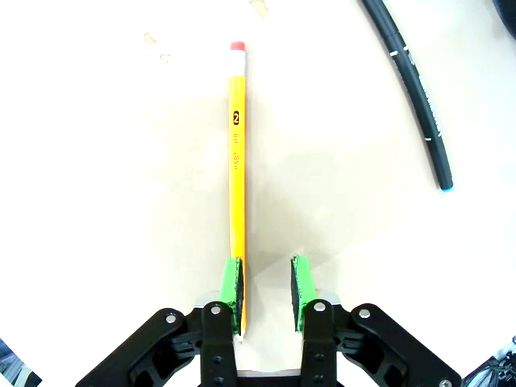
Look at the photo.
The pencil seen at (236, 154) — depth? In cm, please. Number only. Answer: 14.3
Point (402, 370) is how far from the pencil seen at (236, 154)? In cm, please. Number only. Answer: 11.8
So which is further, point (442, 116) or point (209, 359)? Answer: point (442, 116)
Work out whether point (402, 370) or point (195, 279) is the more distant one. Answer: point (195, 279)
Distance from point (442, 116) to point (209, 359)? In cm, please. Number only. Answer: 17.0
